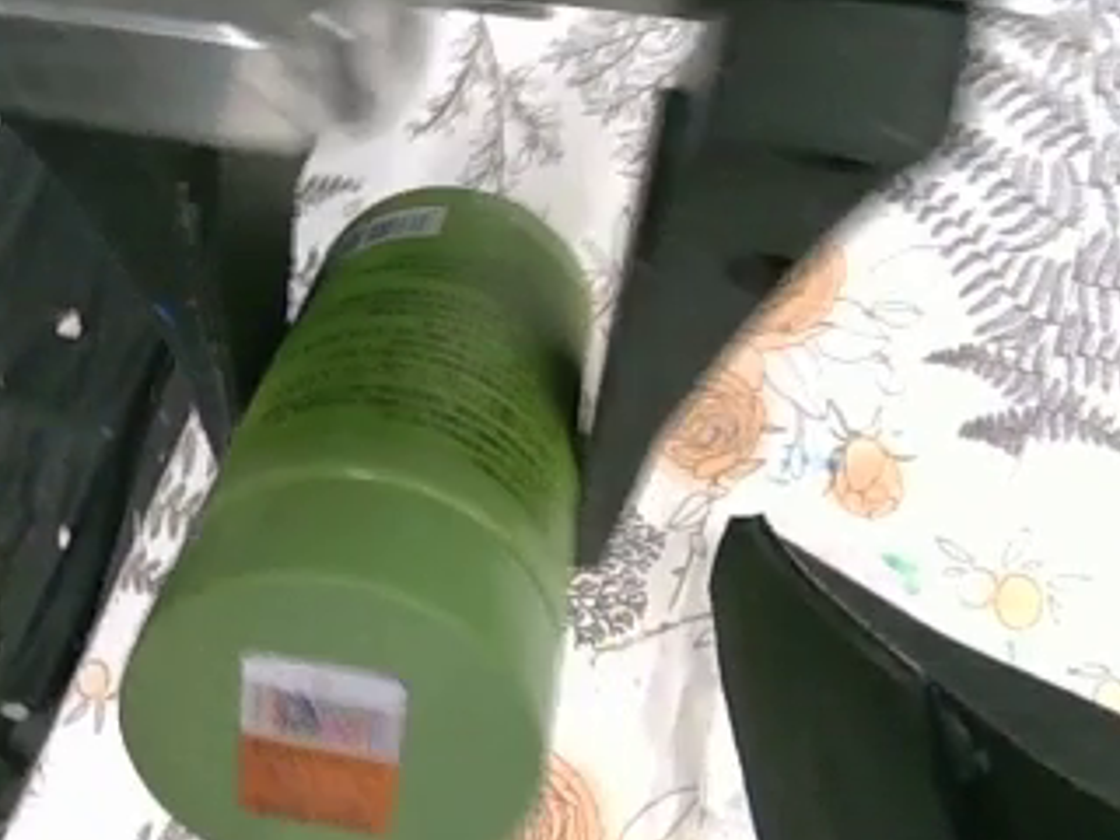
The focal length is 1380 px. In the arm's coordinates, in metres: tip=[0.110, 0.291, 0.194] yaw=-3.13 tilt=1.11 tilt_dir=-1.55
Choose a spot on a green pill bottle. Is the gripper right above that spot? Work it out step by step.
Green pill bottle: at (344, 666)
Where the gripper would land: (359, 563)
Offset right in the image ≈ -0.002 m
Offset up in the image ≈ -0.011 m
Image right, in the arm's axes = (cos(yaw), sin(yaw)) = (cos(-3.13), sin(-3.13)) = (-1.000, -0.012)
Image up, in the arm's axes = (-sin(yaw), cos(yaw)) = (0.012, -1.000)
Move = offset right × image right + offset up × image up = -0.002 × (-1.000, -0.012) + (-0.011) × (0.012, -1.000) = (0.002, 0.011) m
Target = tip + move = (0.110, 0.291) + (0.002, 0.011) = (0.112, 0.302) m
Length of the move = √(0.002² + 0.011²) = 0.011 m
Lined up (within 0.02 m)? 0.011 < 0.02, so yes
